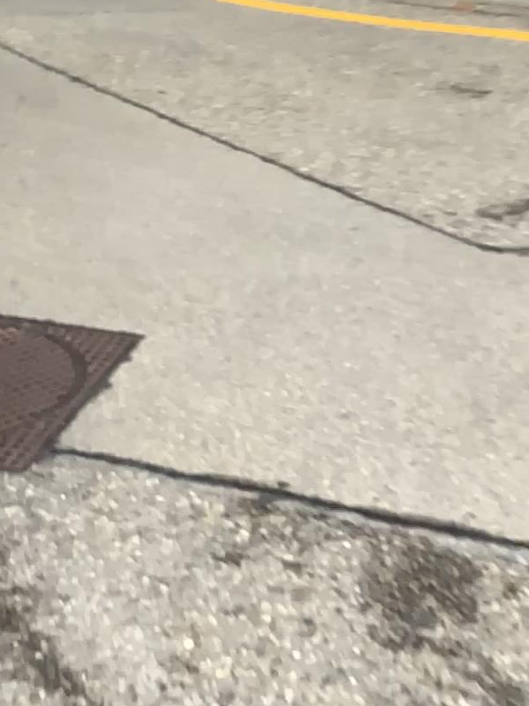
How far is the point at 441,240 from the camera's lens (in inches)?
165

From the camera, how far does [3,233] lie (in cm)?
413

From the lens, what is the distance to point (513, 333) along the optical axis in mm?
3549

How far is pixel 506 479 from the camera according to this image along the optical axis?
2845mm

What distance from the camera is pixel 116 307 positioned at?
3.65 m

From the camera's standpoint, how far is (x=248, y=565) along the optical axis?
256 centimetres

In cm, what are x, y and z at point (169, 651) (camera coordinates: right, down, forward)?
(-16, 49, 232)

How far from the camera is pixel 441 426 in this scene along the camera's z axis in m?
3.06

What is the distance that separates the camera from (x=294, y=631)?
2380 mm

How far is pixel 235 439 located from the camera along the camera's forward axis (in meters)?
2.98
